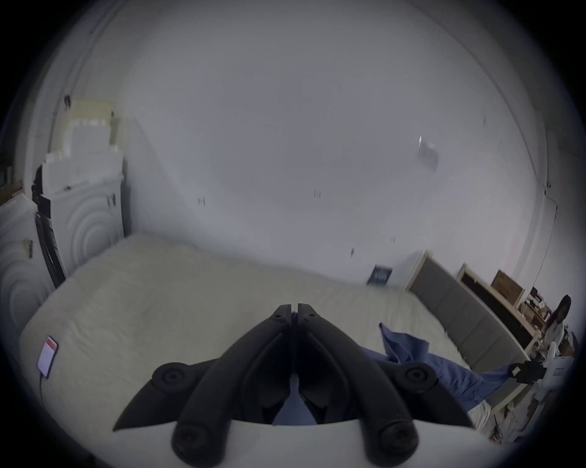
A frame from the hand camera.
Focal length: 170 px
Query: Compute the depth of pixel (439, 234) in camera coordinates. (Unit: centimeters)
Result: The camera is 102.9 cm from pixel (439, 234).
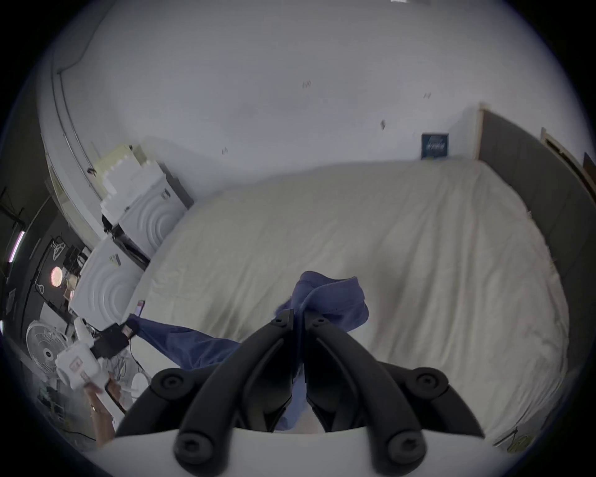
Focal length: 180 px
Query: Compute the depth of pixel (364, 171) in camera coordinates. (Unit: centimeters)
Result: The camera is 78.7 cm from pixel (364, 171).
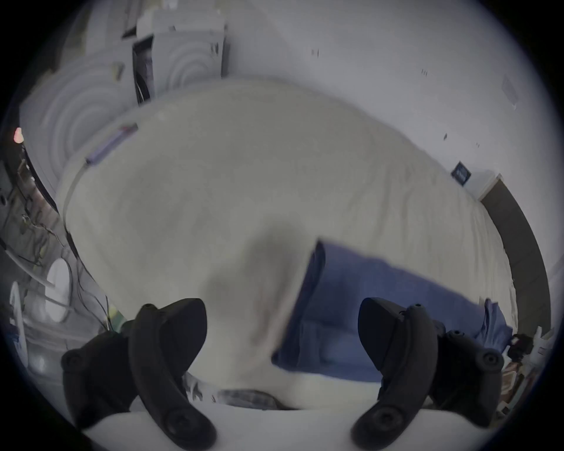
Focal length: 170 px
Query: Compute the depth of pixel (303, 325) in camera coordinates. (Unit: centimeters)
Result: The camera is 14.7 cm from pixel (303, 325).
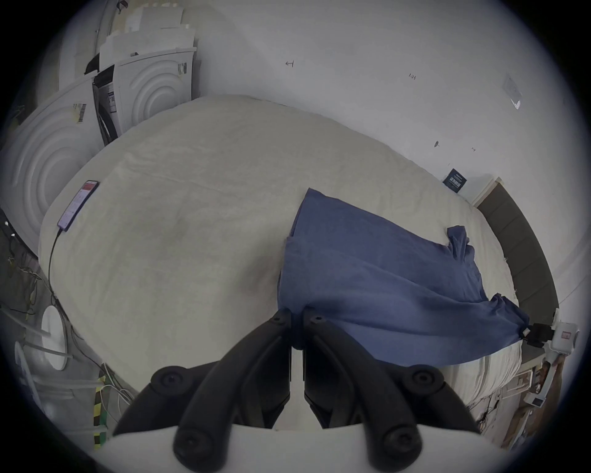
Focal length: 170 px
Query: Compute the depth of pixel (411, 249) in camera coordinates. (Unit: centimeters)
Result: The camera is 31.9 cm from pixel (411, 249).
